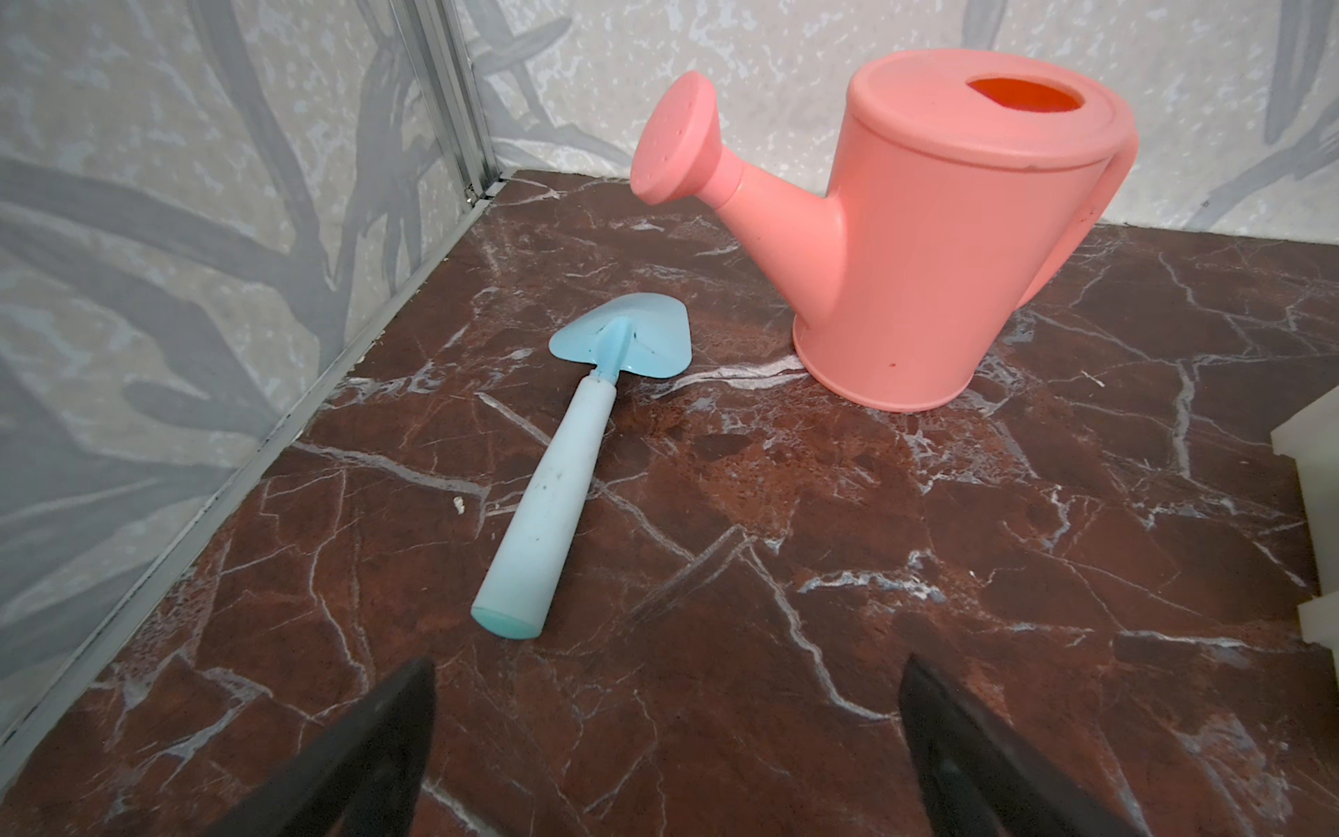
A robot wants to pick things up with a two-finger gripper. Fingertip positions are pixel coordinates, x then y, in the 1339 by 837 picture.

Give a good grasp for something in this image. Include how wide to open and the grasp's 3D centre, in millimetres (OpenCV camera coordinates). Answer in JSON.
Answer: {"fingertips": [[543, 418], [630, 526]], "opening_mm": 70, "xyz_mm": [-37, 22, 211]}

